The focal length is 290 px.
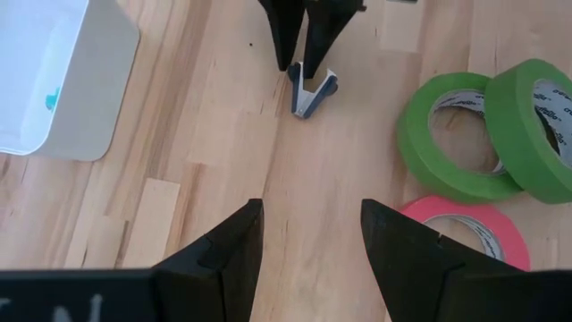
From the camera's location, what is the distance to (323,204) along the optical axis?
0.294m

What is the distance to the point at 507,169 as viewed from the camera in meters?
0.221

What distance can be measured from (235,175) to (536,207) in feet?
0.966

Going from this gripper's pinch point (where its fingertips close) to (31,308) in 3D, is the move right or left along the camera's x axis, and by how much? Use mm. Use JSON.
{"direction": "left", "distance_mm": 42}

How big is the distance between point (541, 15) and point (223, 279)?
0.405m

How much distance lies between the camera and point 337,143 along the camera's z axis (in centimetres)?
30.3

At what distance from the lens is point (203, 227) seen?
306 mm

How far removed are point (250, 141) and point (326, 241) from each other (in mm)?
131

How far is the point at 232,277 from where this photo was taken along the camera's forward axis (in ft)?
0.217

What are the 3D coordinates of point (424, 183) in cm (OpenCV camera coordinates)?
(12.1, 1.8, 25.5)

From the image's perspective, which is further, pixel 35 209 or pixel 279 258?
pixel 35 209

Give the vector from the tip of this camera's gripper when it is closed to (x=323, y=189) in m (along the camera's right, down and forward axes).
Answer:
(0.026, 0.007, 0.187)

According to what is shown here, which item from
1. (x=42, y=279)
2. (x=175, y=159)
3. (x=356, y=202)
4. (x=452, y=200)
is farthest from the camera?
(x=175, y=159)

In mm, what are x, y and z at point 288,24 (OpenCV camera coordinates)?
(0, -135, 280)

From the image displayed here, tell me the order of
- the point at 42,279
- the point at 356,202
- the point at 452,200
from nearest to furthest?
the point at 42,279 < the point at 452,200 < the point at 356,202

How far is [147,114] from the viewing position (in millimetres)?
337

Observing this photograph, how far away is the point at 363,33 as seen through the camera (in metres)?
0.319

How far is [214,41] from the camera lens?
0.341 metres

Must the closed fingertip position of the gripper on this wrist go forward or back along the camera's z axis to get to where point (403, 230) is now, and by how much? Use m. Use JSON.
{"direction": "back", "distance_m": 0.032}

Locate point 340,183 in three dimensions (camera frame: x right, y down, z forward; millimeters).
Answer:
(52, 20, 296)

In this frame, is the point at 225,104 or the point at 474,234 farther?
the point at 225,104

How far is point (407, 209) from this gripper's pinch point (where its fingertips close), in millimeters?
182

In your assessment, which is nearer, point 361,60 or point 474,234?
point 474,234

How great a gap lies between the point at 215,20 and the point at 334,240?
0.945 feet

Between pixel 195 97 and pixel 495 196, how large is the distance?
31.0 cm

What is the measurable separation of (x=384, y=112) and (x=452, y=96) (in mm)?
63

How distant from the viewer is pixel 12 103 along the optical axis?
0.339 meters
